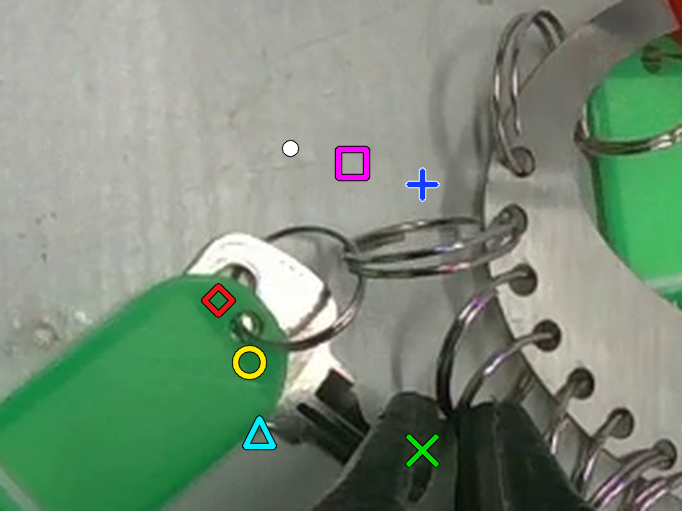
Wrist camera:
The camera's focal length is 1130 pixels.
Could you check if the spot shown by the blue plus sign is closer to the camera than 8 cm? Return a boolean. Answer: false
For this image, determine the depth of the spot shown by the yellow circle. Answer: ~15 cm
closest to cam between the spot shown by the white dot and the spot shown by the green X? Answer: the spot shown by the green X
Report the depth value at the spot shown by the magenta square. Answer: ~15 cm
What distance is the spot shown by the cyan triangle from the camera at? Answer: ~15 cm
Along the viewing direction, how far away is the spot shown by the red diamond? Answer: ~15 cm
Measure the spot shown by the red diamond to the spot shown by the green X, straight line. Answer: ~4 cm
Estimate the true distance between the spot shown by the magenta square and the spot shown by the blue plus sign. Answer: ~1 cm
